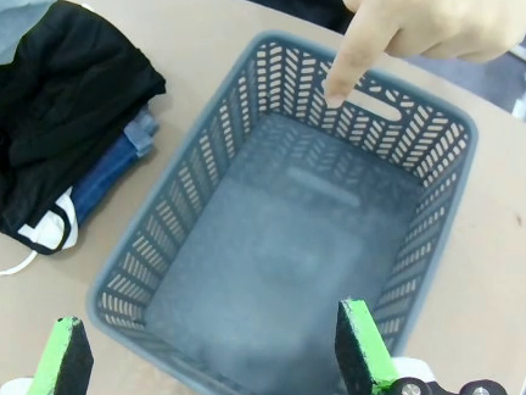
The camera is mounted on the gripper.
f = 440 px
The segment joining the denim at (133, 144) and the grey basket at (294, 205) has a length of 7 inches.
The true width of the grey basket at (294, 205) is 9 inches.
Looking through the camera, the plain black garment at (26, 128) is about 17 inches away.
